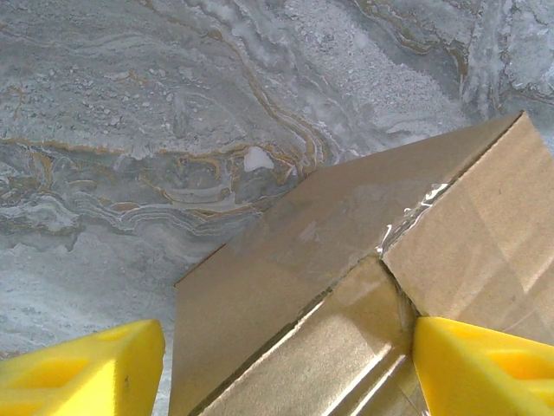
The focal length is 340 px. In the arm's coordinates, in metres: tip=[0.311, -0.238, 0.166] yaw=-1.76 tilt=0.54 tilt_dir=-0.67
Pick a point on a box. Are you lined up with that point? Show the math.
Box: at (297, 315)
Spot straight below the gripper: (286, 336)
Offset right in the picture ≈ -0.002 m
Offset up in the picture ≈ 0.009 m
Picture right, in the arm's axes = (cos(yaw), sin(yaw)) = (cos(-1.76), sin(-1.76)) = (-0.188, -0.982)
Picture up, in the arm's axes = (-sin(yaw), cos(yaw)) = (0.982, -0.188)
Move = offset right · picture right + offset up · picture up = -0.002 · (-0.188, -0.982) + 0.009 · (0.982, -0.188) = (0.009, 0.000) m
New position = tip + move = (0.311, -0.238) + (0.009, 0.000) = (0.320, -0.238) m
Distance to move = √(0.009² + 0.000²) = 0.009 m
Lined up (within 0.02 m)? 0.009 < 0.02, so yes
